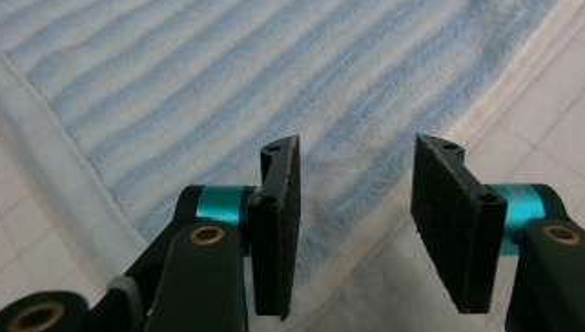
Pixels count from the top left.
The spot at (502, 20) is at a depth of 14.4 cm.
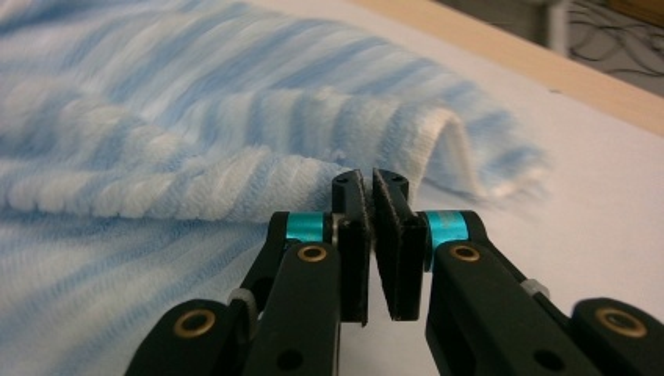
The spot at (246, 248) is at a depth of 10.1 cm.
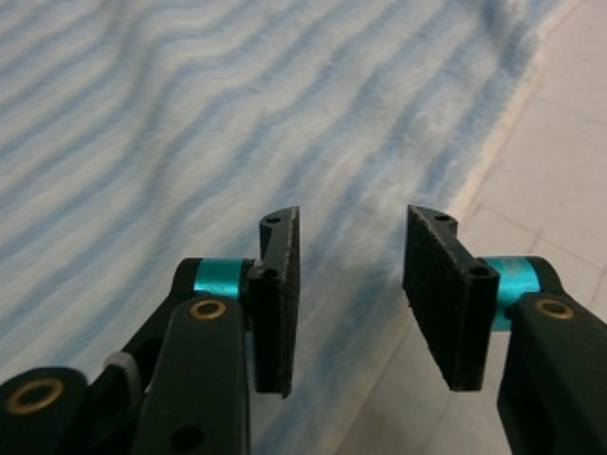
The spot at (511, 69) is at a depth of 16.3 cm.
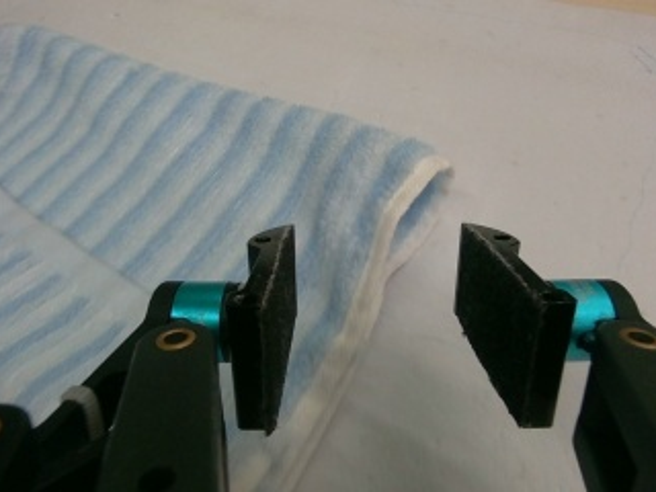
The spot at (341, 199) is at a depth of 14.9 cm.
